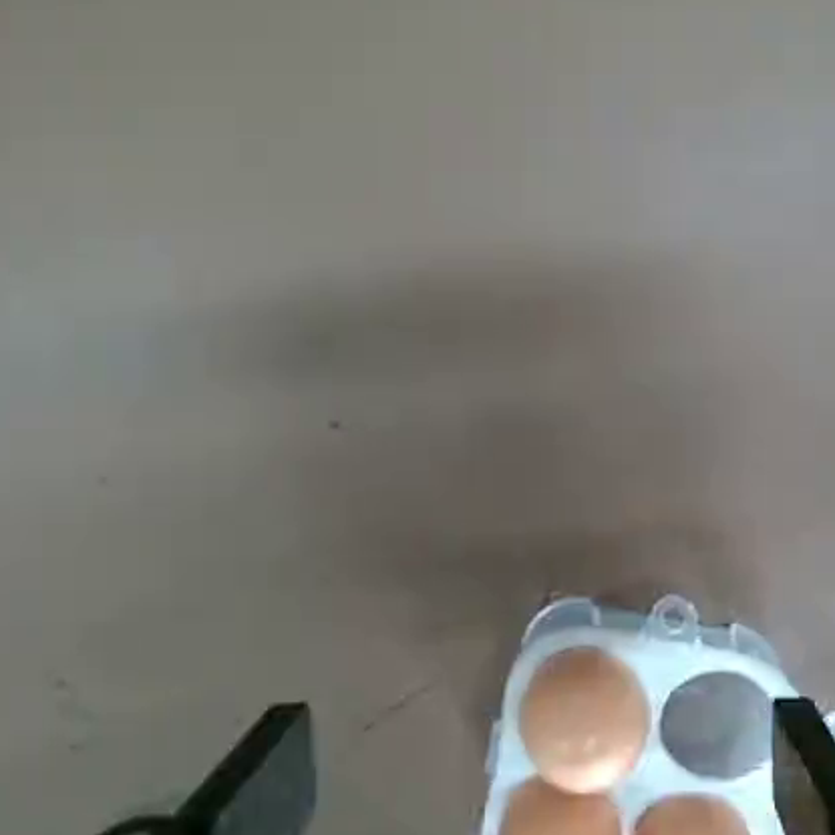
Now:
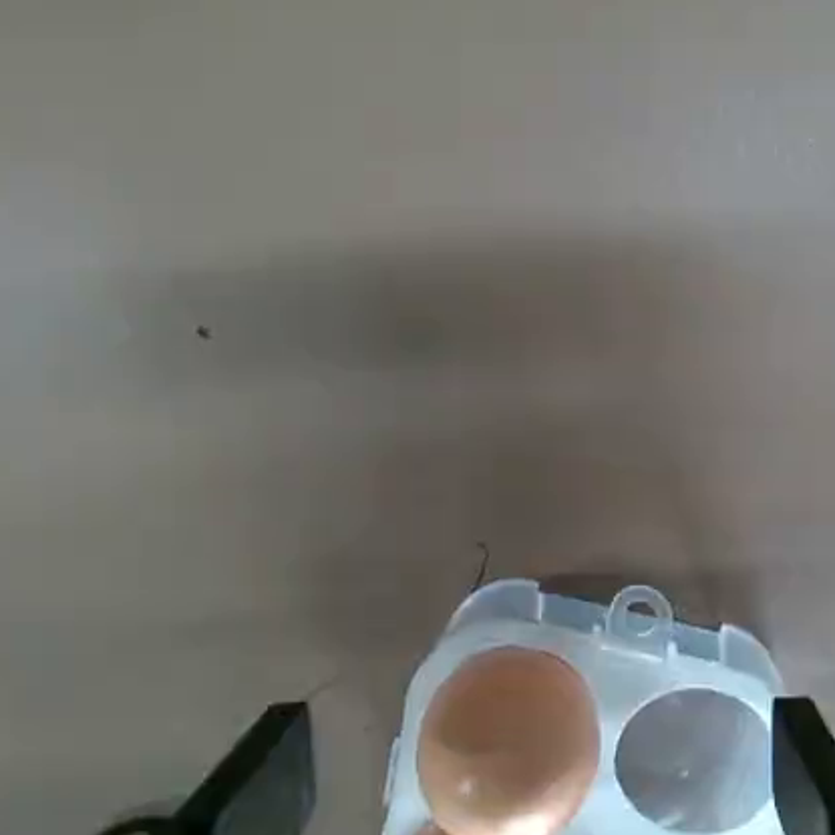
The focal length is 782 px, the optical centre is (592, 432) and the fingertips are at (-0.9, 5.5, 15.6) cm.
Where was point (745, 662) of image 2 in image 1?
[752, 651]
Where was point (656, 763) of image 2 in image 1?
[690, 727]
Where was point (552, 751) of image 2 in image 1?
[613, 721]
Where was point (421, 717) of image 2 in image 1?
[518, 702]
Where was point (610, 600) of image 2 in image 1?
[650, 610]
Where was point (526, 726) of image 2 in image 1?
[593, 704]
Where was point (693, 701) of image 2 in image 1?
[715, 680]
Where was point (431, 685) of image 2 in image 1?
[524, 678]
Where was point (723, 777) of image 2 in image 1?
[739, 735]
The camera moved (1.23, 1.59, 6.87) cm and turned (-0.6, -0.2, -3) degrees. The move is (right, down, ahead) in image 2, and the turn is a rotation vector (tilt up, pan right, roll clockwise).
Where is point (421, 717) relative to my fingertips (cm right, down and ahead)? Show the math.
In image 1: (518, 702)
Lens distortion: small
With the camera's turn undone = (518, 702) rotated by (0.6, 0.2, 3) degrees = (507, 689)
Parallax in x = 507 - 421 = 86 px
Pixels from centre = 507 - 592 = -85 px
Depth = (focal length * move right - pixels from centre * move ahead) / parallax = (782 * 1.23 - (-85) * 6.87) / 86 = (961.86 - (-583.95)) / 86 = 1545.81 / 86 = 18.0 cm
Right of the camera = (x - centre x) * depth / focal length = (421 - 592) * 18.0 / 782 = -3.9 cm
Down from the camera = (y - centre y) * depth / focal length = (717 - 432) * 18.0 / 782 = 6.6 cm
Offset = (right, down, depth) - fingertips = (-3.9, 6.6, 18.0) - (-0.9, 5.5, 15.6) = (-3.0, 1.1, 2.4) cm
Would closing now pinch that exact spot? no
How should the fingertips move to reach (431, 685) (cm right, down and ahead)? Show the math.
In image 1: (524, 678)
Lens distortion: small
With the camera's turn undone = (524, 678) rotated by (0.6, 0.2, 3) degrees = (514, 665)
Parallax in x = 514 - 431 = 83 px
Pixels from centre = 514 - 592 = -78 px
Depth = (focal length * move right - pixels from centre * move ahead) / parallax = (782 * 1.23 - (-78) * 6.87) / 83 = (961.86 - (-535.86)) / 83 = 1497.72 / 83 = 18.0 cm
Right of the camera = (x - centre x) * depth / focal length = (431 - 592) * 18.0 / 782 = -3.7 cm
Down from the camera = (y - centre y) * depth / focal length = (685 - 432) * 18.0 / 782 = 5.8 cm
Offset = (right, down, depth) - fingertips = (-3.7, 5.8, 18.0) - (-0.9, 5.5, 15.6) = (-2.8, 0.3, 2.4) cm
Would closing now pinch that exact spot? no
